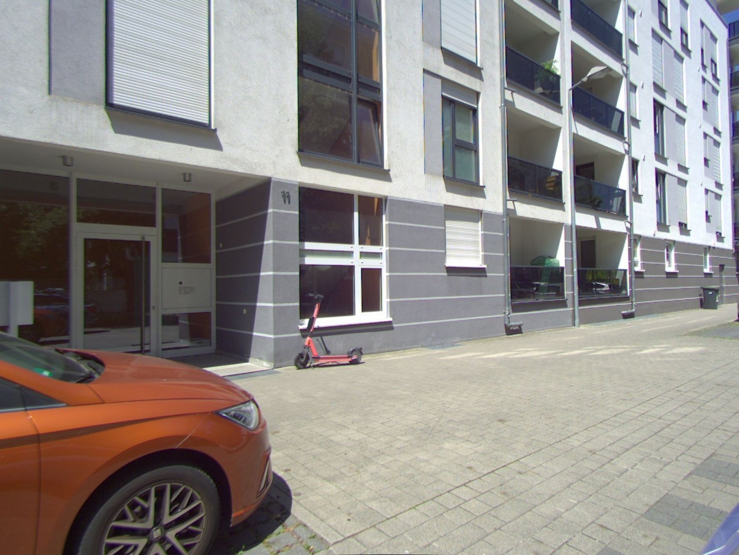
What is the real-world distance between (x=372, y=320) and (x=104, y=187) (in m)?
5.91

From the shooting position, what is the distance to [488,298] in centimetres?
1113

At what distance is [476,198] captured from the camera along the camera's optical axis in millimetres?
10931

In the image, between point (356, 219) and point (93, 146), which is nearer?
point (93, 146)

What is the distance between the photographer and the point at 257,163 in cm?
746

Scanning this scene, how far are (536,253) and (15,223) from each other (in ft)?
44.7

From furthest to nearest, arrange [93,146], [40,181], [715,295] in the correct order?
[715,295] > [40,181] > [93,146]

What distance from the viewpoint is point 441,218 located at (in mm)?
10138

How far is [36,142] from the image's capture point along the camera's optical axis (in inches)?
229

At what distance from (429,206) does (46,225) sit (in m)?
8.62

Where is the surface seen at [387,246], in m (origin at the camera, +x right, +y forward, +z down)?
(0.36, 9.23, -0.59)

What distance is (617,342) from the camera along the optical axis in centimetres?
990

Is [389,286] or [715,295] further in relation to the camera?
[715,295]

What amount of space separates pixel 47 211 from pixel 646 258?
1914 centimetres

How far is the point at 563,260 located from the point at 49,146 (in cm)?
1259

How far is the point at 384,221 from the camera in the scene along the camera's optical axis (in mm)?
9245

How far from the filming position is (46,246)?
10679 millimetres

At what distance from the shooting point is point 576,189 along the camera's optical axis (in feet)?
45.7

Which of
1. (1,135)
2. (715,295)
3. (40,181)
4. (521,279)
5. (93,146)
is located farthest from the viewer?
(715,295)

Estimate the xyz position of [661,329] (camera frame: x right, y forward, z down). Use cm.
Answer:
(814, 1244, 138)

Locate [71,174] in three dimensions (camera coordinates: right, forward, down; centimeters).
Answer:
(-510, 809, -170)

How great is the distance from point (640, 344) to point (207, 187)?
9.59 meters

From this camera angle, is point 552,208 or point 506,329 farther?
point 552,208
